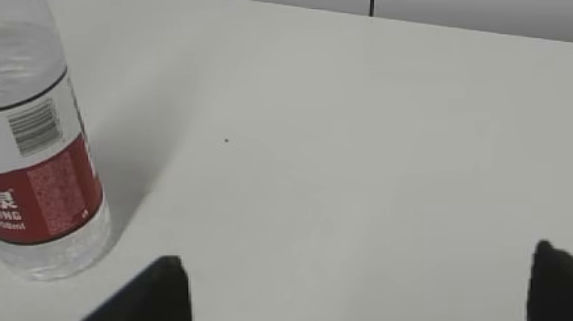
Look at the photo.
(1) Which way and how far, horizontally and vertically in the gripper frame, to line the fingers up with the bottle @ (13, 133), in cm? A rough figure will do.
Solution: 16 centimeters to the left, 4 centimeters down
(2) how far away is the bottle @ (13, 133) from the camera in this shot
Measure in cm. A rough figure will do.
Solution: Approx. 30 centimeters
